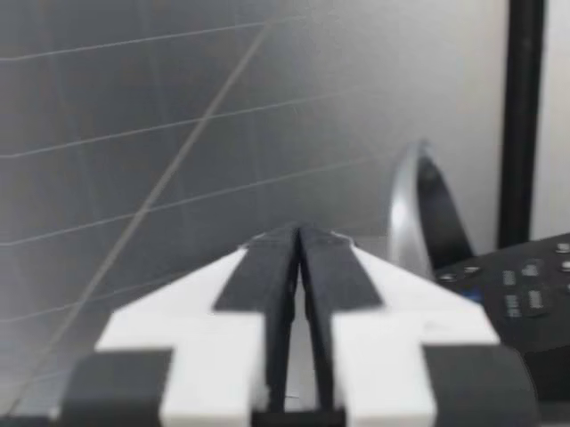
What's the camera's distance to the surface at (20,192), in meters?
0.319 meters.
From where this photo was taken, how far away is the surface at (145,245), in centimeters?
35.9 centimeters.
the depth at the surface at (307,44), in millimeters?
346 millimeters.
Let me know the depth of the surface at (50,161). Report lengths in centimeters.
31.8 centimeters.
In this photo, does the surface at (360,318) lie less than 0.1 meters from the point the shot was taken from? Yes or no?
Yes.
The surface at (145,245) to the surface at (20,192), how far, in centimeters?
7.9 centimeters.
